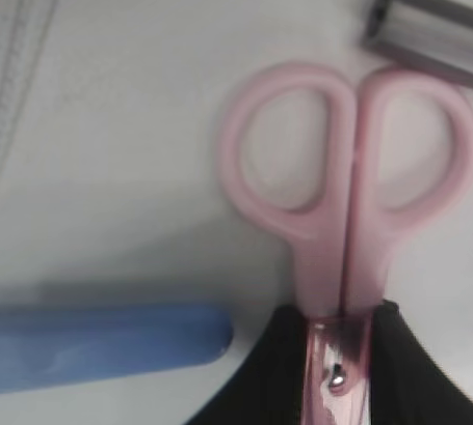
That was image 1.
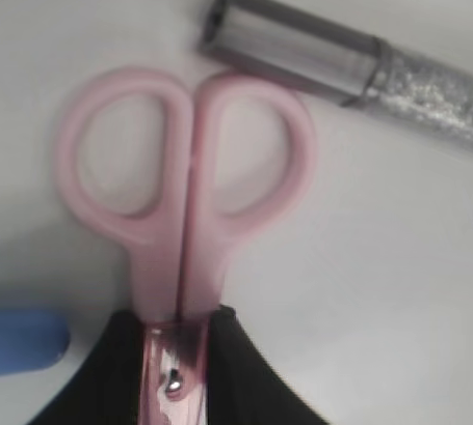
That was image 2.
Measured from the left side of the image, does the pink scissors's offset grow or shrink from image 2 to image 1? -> grow
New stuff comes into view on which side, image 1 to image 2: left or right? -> right
